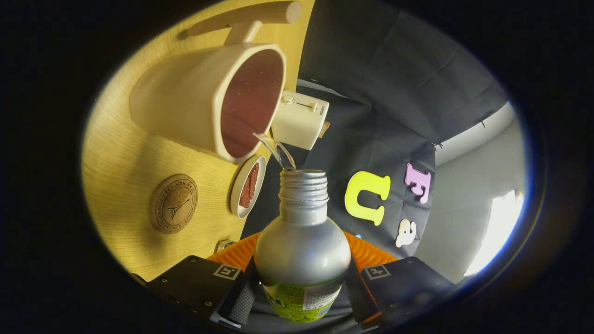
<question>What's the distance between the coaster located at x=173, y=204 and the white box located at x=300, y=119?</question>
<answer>35.6 cm</answer>
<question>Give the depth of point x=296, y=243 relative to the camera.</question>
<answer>7.7 cm</answer>
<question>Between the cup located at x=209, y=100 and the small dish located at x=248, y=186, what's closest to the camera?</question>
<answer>The cup</answer>
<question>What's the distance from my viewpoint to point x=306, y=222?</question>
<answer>8.5 cm</answer>
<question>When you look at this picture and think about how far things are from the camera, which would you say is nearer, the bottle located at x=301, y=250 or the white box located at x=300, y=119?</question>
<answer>The bottle</answer>
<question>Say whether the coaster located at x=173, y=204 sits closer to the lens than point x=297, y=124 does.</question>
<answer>Yes</answer>
